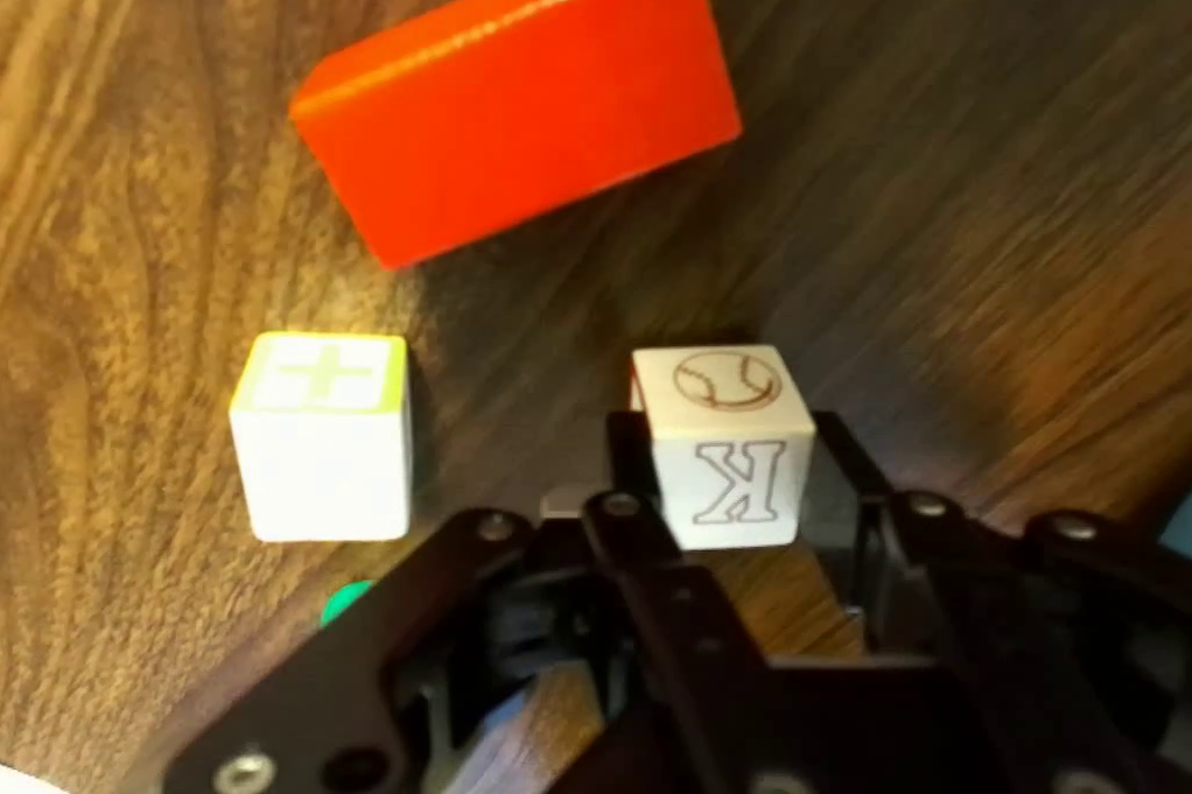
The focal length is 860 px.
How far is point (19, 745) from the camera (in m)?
0.239
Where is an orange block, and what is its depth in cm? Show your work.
Location: (545, 86)
Edge pixels: (326, 173), (712, 21)
Size in pixels = sqrt((712 - 326)**2 + (173 - 21)**2) = 415 px
True size ~ 5.9 cm
Distance from the camera = focal length * true size / size in pixels = 860 * 5.9 / 415 = 12.2 cm
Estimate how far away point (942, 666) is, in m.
0.092
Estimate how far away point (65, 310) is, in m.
0.166
